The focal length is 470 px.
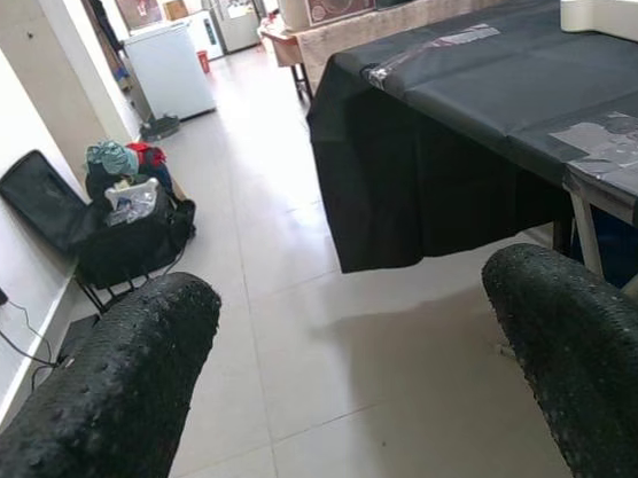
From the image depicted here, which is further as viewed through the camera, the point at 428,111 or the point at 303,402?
the point at 303,402

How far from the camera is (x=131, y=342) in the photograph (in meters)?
0.07

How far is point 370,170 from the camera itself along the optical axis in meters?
0.89

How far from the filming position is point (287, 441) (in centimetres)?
93.2

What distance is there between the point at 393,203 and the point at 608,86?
0.57 m

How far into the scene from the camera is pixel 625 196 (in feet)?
0.80

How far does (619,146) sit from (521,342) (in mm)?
247

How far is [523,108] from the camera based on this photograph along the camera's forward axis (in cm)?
36.6

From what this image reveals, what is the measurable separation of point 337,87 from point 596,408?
31.40 inches

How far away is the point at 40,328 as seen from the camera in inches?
55.60

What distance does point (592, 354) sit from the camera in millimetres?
68

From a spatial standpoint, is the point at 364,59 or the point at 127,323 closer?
the point at 127,323

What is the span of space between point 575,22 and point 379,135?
38.3 cm

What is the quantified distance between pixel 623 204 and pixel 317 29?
3.603ft

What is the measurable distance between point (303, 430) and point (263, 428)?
0.09m

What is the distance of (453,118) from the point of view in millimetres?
416

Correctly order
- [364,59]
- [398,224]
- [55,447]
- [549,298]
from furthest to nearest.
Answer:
[398,224] → [364,59] → [549,298] → [55,447]

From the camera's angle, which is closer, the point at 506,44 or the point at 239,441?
the point at 506,44

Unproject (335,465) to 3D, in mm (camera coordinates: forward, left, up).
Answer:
(863, -31, -422)

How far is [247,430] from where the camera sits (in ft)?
3.23

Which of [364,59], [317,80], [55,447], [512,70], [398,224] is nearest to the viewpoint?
[55,447]

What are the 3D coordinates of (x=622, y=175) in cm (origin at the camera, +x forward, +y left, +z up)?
(25.2, -16.4, 3.4)

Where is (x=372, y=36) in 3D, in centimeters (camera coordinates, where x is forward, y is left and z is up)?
(122.9, -13.9, 53.1)
